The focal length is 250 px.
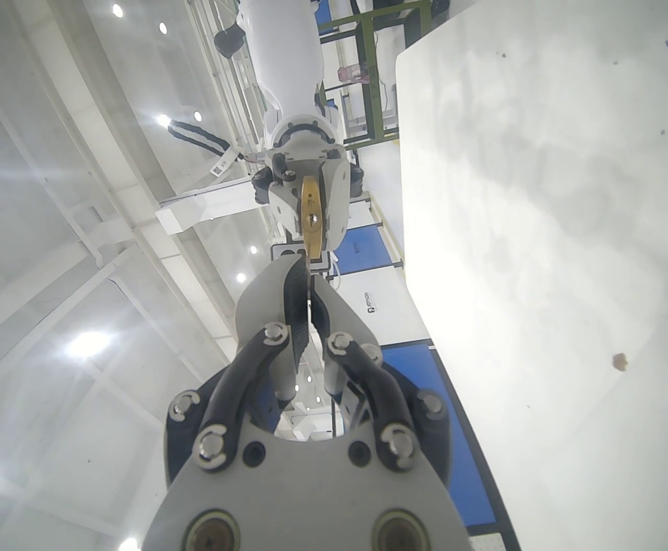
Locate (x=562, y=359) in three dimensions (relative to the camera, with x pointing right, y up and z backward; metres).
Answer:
(0.216, -0.071, -0.204)

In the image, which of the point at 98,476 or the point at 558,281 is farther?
the point at 98,476

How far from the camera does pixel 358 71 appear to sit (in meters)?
1.47

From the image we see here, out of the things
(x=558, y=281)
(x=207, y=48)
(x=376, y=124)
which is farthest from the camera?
(x=207, y=48)

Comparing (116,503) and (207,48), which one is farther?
(207,48)

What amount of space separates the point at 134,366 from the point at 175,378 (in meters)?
0.65

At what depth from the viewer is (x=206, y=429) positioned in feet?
0.21

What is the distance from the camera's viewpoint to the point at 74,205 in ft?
8.81

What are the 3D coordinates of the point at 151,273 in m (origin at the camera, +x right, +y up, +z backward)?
(-2.247, 0.067, -3.357)

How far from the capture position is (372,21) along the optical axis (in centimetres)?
125.6

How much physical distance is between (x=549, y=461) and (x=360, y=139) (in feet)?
6.16

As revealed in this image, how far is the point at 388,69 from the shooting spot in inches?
88.96

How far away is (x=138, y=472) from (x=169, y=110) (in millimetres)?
5020

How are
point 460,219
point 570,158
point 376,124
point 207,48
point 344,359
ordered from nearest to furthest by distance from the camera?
point 344,359 < point 570,158 < point 460,219 < point 376,124 < point 207,48

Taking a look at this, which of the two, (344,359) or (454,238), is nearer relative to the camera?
(344,359)

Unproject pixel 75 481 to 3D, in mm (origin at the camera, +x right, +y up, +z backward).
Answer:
(-2421, -2054, -2215)

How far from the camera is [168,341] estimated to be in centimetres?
349.3

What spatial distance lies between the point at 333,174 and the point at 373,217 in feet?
17.16

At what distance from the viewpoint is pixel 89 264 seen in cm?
273.4

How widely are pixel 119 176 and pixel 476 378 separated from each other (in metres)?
4.03

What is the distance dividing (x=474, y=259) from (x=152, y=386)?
12.848 feet

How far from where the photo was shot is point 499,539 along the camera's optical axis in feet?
4.24

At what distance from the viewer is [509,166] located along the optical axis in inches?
9.24
